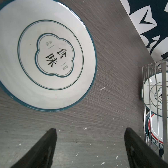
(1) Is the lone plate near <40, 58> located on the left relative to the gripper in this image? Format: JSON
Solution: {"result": true}
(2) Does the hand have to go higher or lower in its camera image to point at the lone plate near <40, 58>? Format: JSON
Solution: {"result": "up"}
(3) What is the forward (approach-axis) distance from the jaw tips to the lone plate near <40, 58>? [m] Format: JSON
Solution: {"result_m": 0.112}
